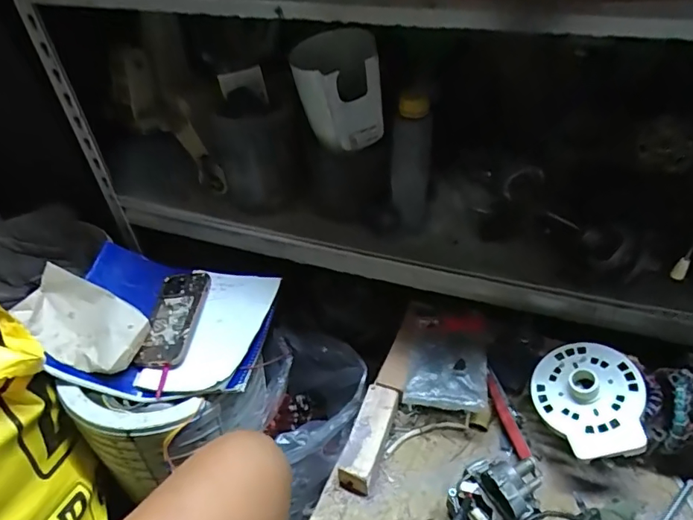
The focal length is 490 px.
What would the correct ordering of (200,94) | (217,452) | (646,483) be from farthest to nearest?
(200,94), (646,483), (217,452)

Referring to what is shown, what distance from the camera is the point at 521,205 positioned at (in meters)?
0.720

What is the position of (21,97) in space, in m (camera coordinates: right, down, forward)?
(-0.484, -0.241, 0.735)

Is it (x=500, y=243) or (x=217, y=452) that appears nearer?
(x=217, y=452)

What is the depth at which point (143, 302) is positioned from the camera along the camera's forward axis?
2.468ft

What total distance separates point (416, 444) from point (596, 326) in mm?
294

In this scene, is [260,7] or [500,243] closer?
[260,7]

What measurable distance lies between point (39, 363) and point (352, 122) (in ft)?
1.640

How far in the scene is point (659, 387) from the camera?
564mm

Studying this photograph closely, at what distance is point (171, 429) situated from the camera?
0.629 m

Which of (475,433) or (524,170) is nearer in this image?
(475,433)

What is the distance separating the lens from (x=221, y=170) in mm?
825

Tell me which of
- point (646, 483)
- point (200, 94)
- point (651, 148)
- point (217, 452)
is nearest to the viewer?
point (217, 452)

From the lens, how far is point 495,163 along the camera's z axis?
83.3 cm

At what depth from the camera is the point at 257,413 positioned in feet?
2.445

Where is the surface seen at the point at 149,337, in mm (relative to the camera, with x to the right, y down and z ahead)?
(-286, 113, 715)

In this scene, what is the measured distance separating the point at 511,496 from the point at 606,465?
0.188m

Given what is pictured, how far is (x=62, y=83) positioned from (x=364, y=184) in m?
0.443

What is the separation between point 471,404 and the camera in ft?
1.931

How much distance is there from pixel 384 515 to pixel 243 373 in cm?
24.5

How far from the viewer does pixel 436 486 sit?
1.887ft

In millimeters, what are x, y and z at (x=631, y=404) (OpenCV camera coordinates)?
(307, 155, 531)

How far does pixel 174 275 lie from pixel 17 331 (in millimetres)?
226
